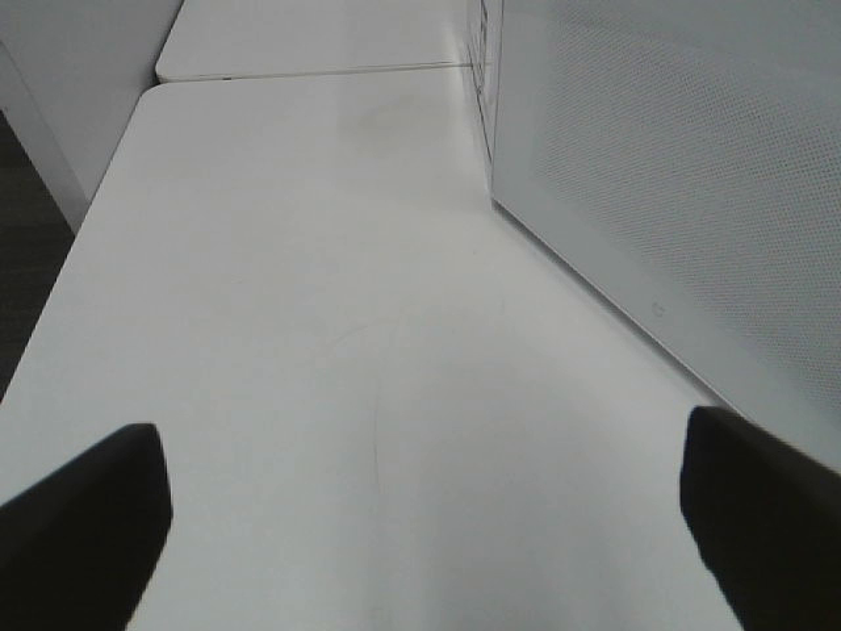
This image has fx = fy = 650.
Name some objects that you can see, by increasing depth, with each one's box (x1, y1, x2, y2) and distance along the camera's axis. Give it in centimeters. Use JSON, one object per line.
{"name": "gray partition panel", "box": [493, 0, 841, 469], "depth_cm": 34.7}
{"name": "gray partition panel", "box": [0, 0, 181, 229], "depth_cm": 56.0}

